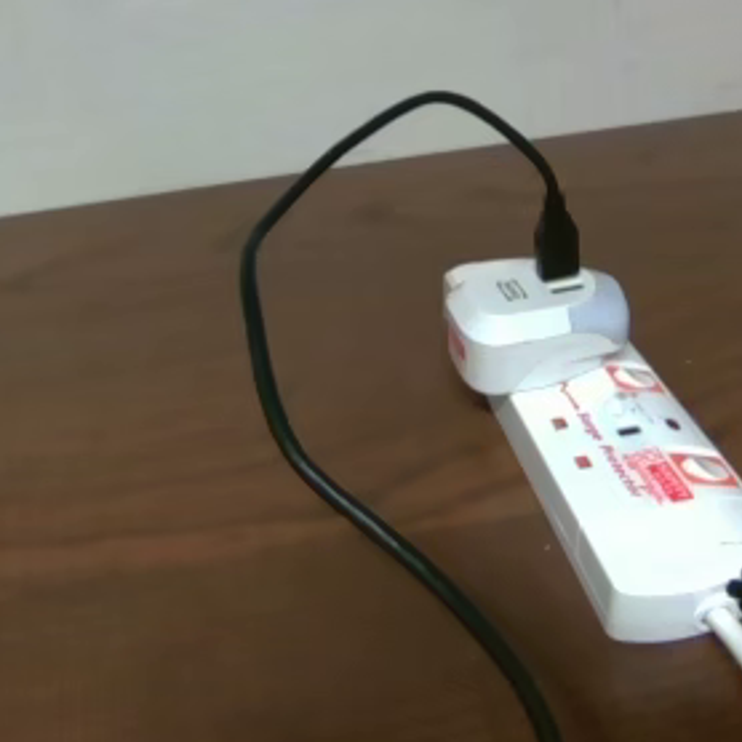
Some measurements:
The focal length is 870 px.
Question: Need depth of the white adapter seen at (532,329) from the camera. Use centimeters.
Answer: 33.8cm

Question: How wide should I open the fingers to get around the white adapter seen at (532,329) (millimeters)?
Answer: 50mm

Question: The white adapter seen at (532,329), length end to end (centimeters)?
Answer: 7.1cm

